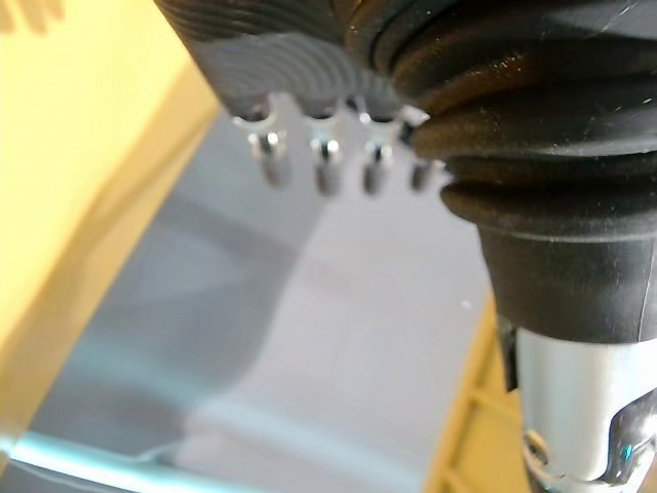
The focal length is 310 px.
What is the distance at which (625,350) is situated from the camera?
6.6 cm

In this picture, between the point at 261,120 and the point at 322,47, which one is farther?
the point at 261,120

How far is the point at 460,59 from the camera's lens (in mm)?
50

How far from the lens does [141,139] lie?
0.322 m

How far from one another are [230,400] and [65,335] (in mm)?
476

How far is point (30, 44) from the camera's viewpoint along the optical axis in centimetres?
15.3

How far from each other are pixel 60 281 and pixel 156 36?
249 millimetres

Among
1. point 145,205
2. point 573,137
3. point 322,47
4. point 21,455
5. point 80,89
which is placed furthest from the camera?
point 21,455

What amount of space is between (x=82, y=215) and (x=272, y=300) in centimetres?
55.6

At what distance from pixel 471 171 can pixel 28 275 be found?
340 mm

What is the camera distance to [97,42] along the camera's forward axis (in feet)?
0.648

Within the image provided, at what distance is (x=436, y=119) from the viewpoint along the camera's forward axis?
61mm

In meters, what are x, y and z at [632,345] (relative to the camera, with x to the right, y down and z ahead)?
(0.061, 0.019, 0.065)

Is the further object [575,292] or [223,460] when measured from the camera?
[223,460]

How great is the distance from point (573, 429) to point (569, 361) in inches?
1.11

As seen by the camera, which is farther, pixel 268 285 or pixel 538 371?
pixel 268 285

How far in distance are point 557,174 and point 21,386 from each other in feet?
1.646

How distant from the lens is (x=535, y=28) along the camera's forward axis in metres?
0.043

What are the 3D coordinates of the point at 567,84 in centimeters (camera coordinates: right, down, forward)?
(3.4, -2.5, 4.6)

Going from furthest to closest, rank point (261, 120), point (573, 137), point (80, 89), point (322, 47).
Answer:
point (80, 89)
point (261, 120)
point (322, 47)
point (573, 137)

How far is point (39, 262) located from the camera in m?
0.260

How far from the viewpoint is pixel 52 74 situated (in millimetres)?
177

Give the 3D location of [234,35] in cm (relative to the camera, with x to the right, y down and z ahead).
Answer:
(-2.2, -4.8, 6.8)
